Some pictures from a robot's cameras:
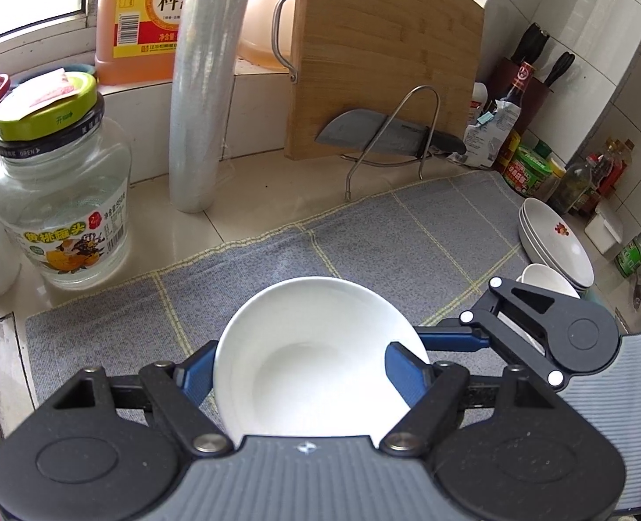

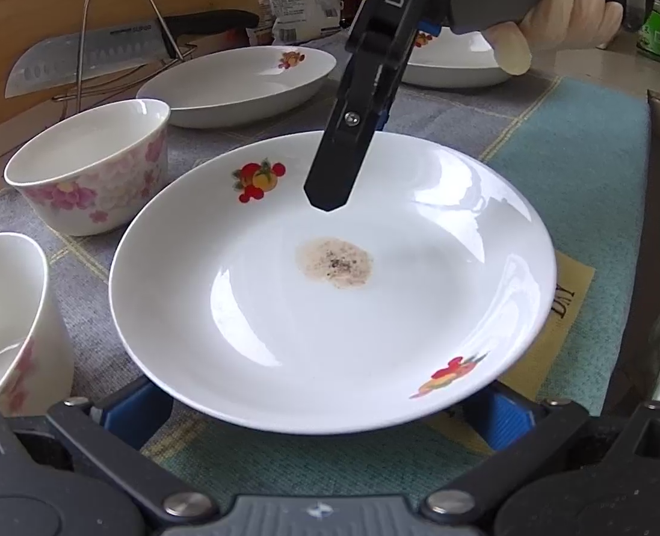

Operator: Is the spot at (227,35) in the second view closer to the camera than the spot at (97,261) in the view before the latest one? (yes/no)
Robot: no
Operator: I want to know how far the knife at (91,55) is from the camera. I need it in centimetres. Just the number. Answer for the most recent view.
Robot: 35.3
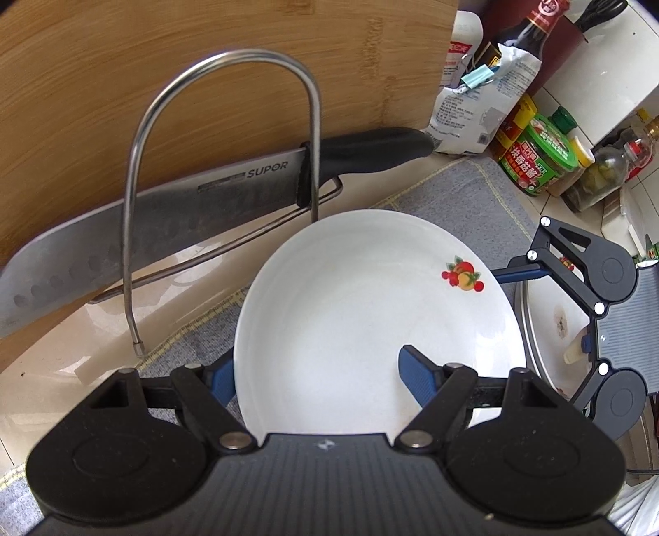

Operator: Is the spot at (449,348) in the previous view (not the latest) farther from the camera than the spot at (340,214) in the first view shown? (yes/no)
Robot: no
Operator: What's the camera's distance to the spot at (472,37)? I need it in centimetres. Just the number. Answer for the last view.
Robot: 22.2
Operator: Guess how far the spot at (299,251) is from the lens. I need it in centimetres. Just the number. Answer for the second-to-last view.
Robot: 20.6
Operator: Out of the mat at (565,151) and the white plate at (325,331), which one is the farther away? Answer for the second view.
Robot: mat
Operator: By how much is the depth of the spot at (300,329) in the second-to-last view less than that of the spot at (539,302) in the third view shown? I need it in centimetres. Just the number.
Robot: 9.7
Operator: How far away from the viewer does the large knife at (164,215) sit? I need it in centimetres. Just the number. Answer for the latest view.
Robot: 11.1
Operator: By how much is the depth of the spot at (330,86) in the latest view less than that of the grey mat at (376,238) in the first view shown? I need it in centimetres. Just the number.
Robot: 21.0
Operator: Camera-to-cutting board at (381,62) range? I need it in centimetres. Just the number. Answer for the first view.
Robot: 29.8
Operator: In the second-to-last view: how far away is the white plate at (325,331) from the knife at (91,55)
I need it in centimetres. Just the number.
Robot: 37.0
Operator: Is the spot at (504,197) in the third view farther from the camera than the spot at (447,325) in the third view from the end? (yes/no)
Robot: yes
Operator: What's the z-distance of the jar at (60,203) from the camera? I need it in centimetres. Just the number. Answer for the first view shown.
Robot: 15.0
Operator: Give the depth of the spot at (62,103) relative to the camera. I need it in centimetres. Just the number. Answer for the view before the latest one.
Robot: 41.2
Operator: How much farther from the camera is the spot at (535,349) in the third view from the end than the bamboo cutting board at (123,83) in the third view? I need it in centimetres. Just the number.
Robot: 5.8
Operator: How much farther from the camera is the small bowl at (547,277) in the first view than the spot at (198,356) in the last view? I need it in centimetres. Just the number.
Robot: 13.5
